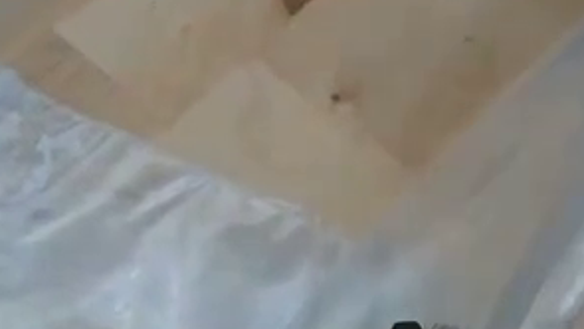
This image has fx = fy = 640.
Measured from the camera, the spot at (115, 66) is 0.20 metres away.
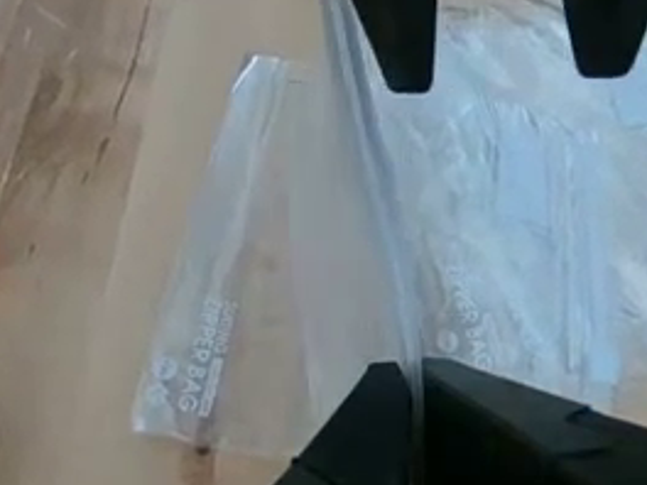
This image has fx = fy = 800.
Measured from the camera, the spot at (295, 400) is 0.26 metres away.
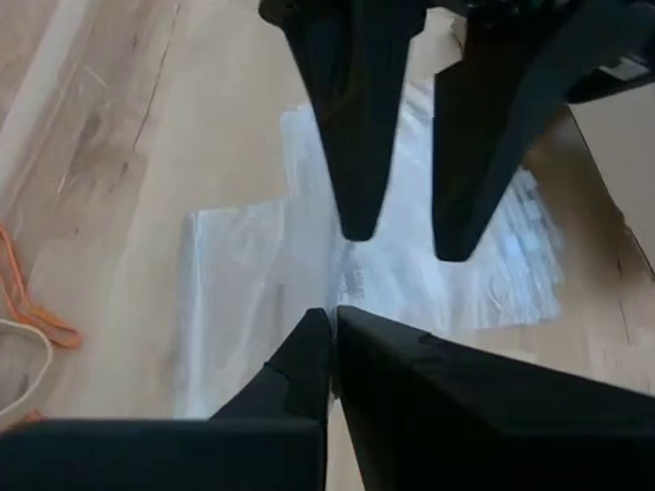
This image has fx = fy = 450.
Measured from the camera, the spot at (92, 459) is 0.03 metres away.
